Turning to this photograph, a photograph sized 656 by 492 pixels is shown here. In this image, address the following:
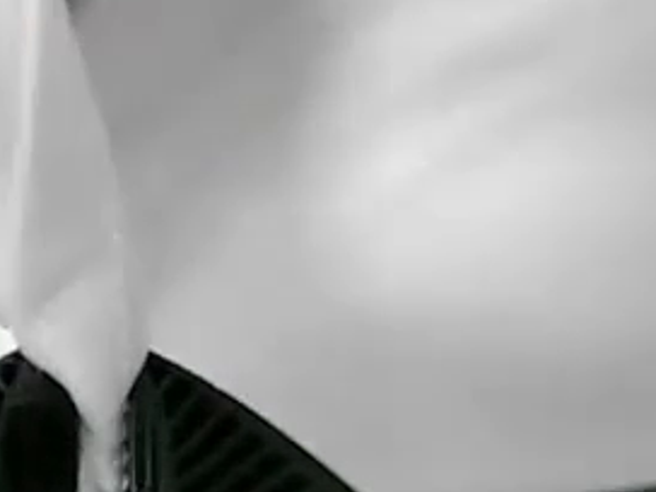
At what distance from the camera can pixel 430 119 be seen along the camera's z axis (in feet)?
0.526

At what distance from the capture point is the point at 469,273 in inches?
6.73

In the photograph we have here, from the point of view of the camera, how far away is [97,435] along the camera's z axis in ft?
0.396

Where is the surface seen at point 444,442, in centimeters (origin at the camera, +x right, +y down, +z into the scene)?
(1.8, 3.1, 18.1)

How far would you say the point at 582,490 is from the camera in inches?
7.45

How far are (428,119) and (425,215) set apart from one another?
1.5cm

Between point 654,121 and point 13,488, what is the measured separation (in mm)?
104

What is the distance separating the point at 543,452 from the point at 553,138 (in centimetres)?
5.2

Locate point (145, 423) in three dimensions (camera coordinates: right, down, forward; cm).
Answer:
(-1.9, 1.9, 11.5)

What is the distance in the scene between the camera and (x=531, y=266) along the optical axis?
0.562 ft

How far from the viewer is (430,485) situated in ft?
0.599

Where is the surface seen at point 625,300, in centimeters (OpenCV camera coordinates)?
(4.4, 0.8, 17.6)

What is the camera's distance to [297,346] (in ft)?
0.561

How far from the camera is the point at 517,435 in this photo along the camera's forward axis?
0.183 m

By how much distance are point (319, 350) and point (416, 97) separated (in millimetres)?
42

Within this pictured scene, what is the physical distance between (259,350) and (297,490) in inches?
2.61

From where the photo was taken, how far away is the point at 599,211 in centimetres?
16.9
